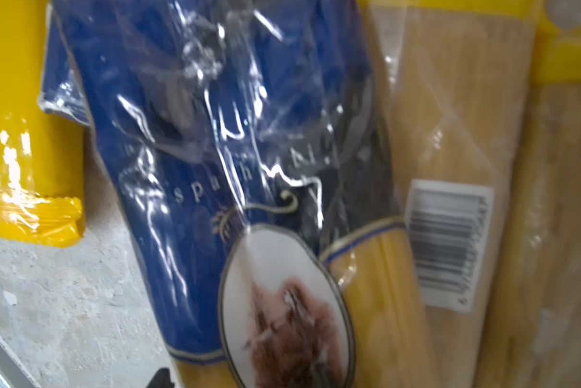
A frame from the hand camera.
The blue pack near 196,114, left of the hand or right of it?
Hmm, left.
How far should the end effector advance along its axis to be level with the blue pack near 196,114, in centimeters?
Looks like 1.9 centimeters.
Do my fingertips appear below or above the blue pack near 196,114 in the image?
The fingertips appear below the blue pack near 196,114 in the image.
